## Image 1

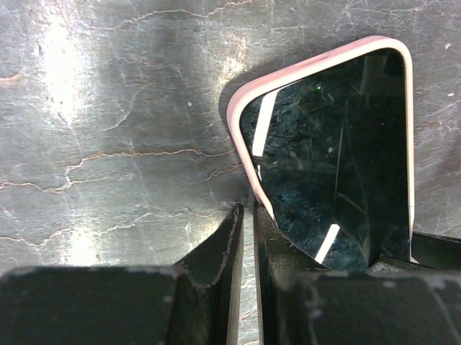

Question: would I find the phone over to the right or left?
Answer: right

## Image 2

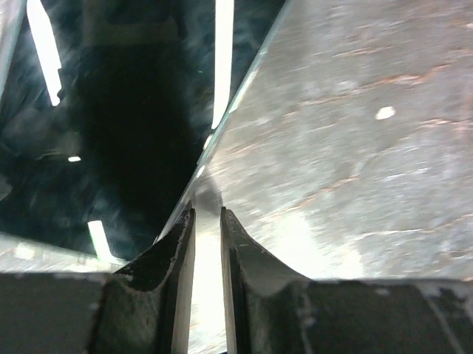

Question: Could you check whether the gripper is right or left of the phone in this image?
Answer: right

